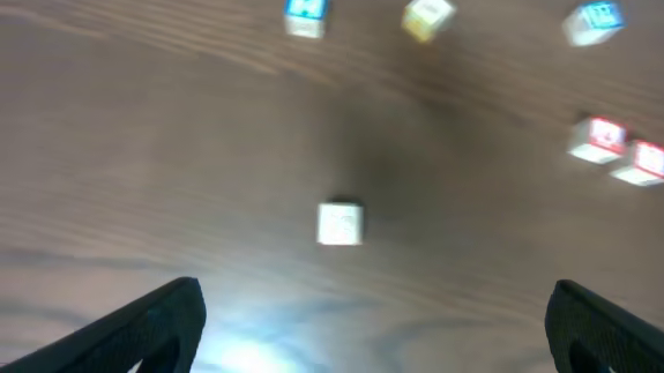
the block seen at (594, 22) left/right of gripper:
right
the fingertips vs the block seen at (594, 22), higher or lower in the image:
lower
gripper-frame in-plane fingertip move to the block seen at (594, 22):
22cm to the right; 4cm up
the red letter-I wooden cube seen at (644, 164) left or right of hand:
right
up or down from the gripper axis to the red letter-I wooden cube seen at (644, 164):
down
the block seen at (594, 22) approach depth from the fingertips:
32cm
